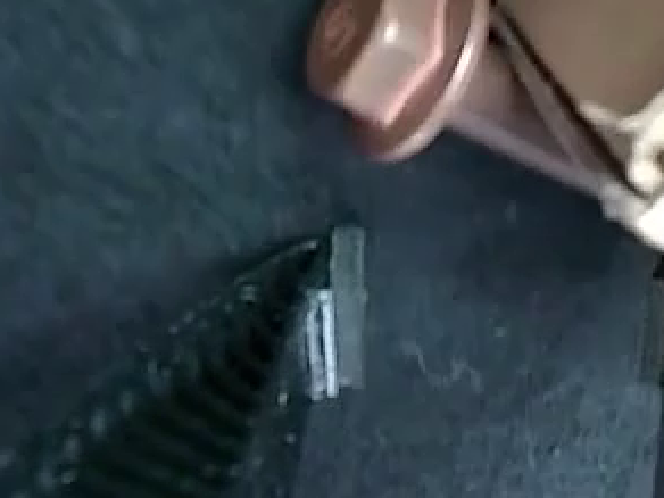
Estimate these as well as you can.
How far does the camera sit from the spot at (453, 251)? 13 cm.
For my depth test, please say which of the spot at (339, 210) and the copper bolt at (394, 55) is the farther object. The spot at (339, 210).
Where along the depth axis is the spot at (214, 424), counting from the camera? 10 cm.
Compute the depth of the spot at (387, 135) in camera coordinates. 11 cm.
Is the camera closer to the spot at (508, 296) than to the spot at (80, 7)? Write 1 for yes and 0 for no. 0
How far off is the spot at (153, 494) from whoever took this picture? 9 cm.
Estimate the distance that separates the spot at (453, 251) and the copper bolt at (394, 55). 4 cm.
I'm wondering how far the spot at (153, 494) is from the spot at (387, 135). 4 cm.
